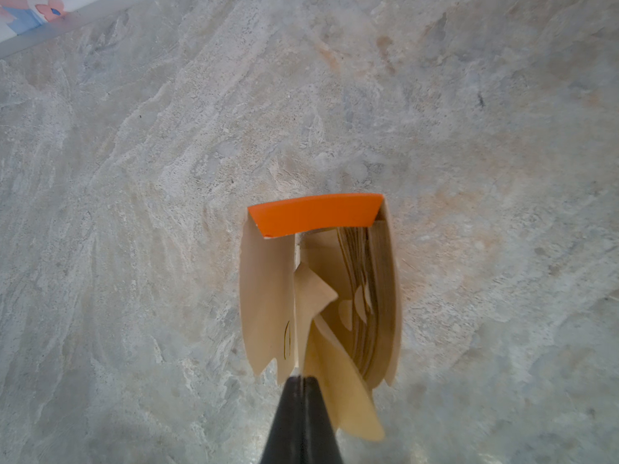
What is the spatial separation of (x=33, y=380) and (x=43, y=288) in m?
0.10

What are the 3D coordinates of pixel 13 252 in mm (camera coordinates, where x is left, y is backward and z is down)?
(343, -315, 22)

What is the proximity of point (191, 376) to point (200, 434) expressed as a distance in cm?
4.6

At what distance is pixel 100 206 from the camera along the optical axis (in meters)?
0.28

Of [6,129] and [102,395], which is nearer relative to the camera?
[102,395]

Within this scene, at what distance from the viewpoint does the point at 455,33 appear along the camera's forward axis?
0.675ft

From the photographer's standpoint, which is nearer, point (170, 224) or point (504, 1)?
point (504, 1)

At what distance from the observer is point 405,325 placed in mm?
207

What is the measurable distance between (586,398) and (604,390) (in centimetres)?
1.1

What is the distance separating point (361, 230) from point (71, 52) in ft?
1.27

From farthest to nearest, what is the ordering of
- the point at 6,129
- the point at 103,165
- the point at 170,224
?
the point at 6,129 → the point at 103,165 → the point at 170,224

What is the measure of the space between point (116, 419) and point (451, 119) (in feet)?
1.26

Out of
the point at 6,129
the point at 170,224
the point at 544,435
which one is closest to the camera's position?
the point at 544,435

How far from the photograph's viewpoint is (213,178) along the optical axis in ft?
0.83

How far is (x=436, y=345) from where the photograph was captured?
0.20 metres

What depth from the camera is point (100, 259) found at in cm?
28.1

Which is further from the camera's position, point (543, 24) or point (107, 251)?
point (107, 251)

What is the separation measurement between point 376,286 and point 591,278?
6.33 inches

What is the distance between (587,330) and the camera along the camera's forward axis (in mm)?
181

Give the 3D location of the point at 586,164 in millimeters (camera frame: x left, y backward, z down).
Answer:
(-175, -184, -40)

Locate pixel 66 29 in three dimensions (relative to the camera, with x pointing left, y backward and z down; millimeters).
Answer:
(273, -308, -214)

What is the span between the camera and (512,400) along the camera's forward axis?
0.19m

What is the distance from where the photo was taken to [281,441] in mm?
66
